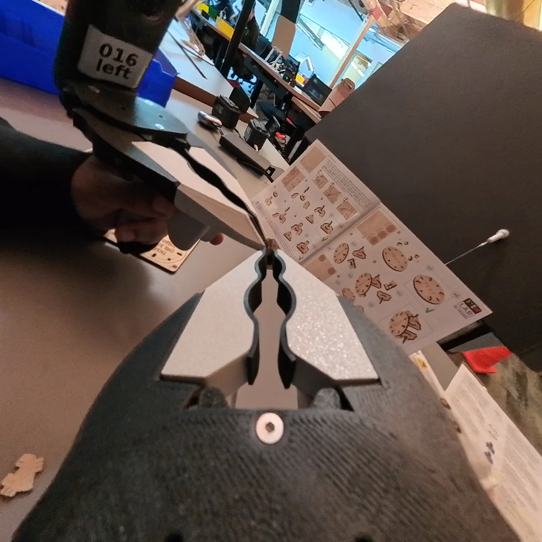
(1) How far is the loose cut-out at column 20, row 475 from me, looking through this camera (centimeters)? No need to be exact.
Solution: 12 centimeters or so.
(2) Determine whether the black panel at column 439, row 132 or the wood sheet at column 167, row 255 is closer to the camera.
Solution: It looks like the wood sheet is nearer.
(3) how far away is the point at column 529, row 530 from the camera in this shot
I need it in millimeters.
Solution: It's about 287 millimeters away.
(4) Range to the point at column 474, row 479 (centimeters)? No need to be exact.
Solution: 5 centimeters, roughly.
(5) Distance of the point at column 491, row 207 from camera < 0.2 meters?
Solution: no
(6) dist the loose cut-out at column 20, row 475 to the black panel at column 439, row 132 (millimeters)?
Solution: ~524 millimeters
